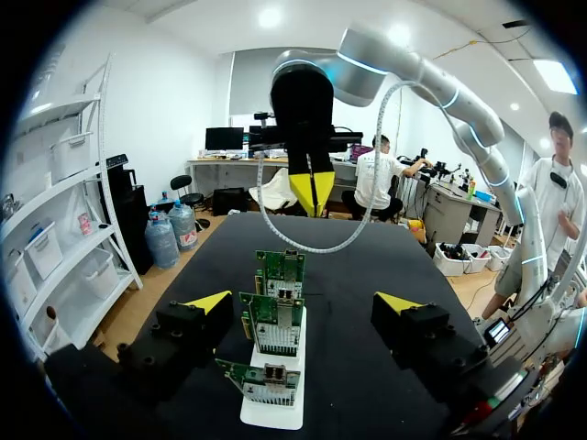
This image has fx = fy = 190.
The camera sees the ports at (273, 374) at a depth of 0.10 meters.
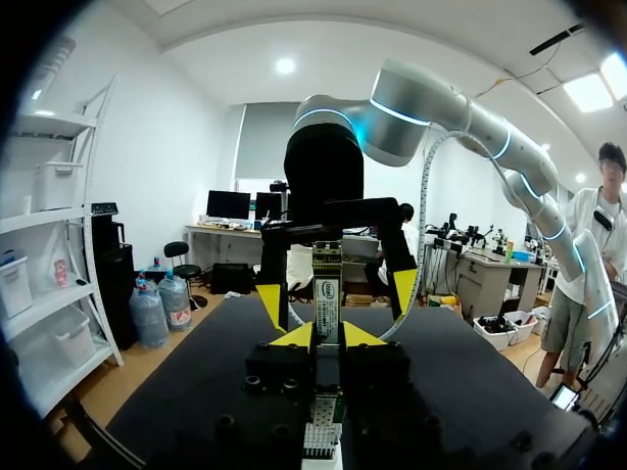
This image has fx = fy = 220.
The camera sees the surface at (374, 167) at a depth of 2.81 meters.
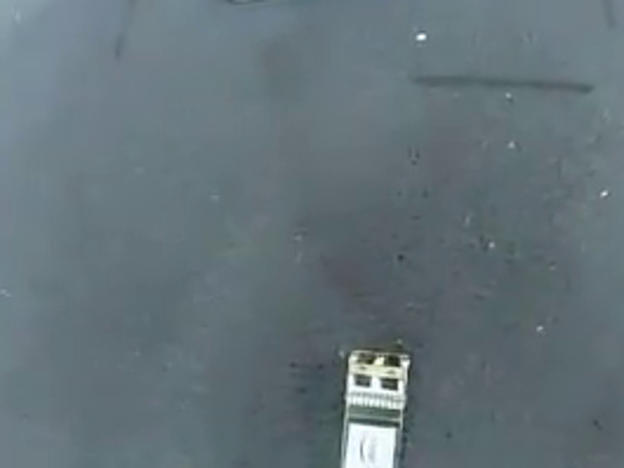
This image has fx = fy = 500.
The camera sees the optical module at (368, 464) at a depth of 0.11 meters.
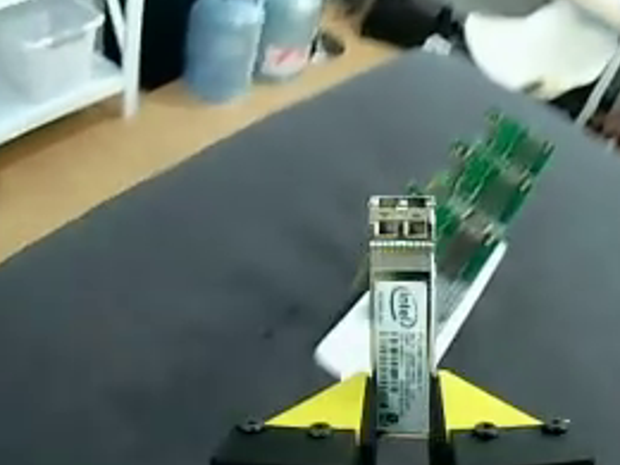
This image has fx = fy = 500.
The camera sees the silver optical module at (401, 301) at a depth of 0.11 meters.
